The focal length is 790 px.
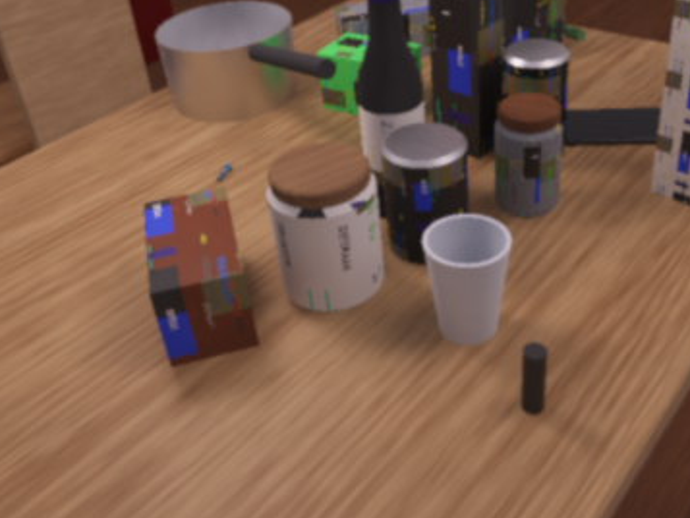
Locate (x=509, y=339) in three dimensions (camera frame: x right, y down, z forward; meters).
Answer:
(0.129, 0.062, 0.623)

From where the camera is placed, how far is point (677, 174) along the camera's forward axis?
0.729 metres

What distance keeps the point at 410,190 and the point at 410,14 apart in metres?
0.461

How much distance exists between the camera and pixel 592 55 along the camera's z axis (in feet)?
3.356

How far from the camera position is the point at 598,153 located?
2.712 feet

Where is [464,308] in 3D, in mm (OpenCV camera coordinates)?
(90, 36, 594)

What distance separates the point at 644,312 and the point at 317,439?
28.0cm

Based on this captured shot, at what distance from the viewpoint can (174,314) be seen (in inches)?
23.90

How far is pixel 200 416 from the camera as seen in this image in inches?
23.40

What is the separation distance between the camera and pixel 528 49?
0.765m

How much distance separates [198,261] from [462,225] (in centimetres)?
20.8

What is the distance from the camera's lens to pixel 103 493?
0.549 metres

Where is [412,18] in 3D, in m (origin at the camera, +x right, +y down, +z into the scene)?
(0.091, -0.323, 1.031)

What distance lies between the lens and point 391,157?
651mm

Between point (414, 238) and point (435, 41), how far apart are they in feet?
0.777

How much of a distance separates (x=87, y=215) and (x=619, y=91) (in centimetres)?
62.9

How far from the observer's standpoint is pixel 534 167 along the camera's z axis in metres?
0.706
